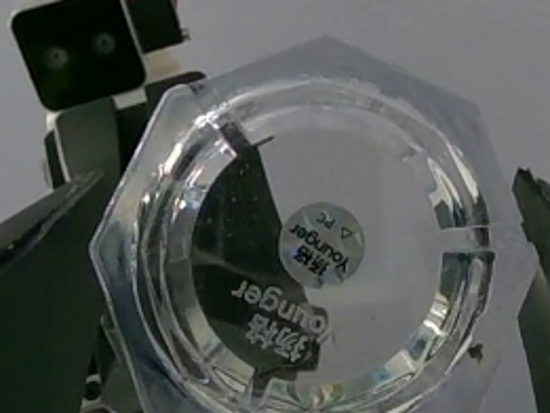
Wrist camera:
What's the depth of the point at (x=521, y=407) in this frame (inches)? A rough figure will do. Number only.
32
Compute the depth of the point at (x=538, y=291) in camera coordinates. [inches] A rough figure will do. Number only.
5
Under 10 inches from the camera, the point at (x=220, y=277)? True or false?
True.
Can you tell how far the point at (x=291, y=209) is from the camera (inches)? A rough figure will do. Number only.
5
depth of the point at (x=43, y=407)
[inches] A rough figure will do. Number only.
5
Find the distance between the point at (x=79, y=378) and the camera. [inches] A rough figure will do. Number only.
5
Depth reading at the point at (x=165, y=403) (inches)? A rough figure will do. Number only.
5
